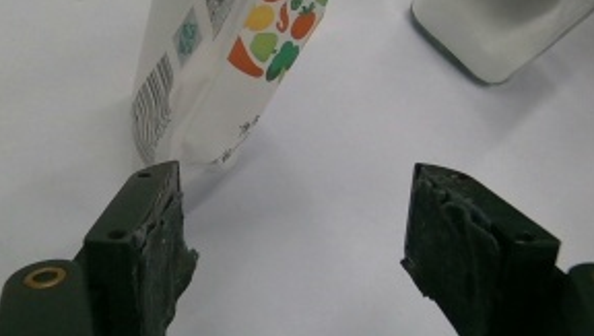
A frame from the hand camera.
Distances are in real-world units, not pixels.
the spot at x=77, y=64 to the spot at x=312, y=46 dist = 11 centimeters
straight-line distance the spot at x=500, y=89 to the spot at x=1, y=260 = 26 centimeters
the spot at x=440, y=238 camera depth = 9 centimeters
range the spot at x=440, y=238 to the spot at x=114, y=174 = 11 centimeters
